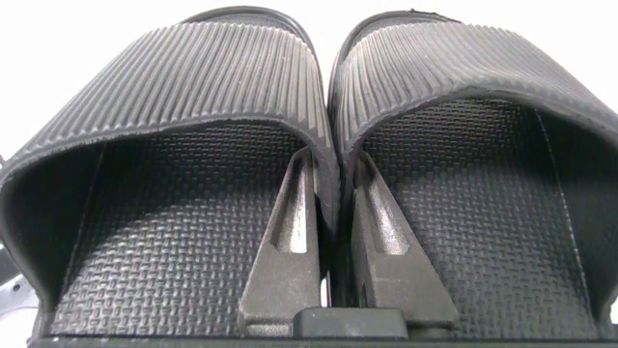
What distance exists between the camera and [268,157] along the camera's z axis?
0.120 m

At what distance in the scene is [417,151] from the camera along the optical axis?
12.4 centimetres

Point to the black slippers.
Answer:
(328, 126)

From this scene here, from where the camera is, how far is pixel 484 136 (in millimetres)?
131
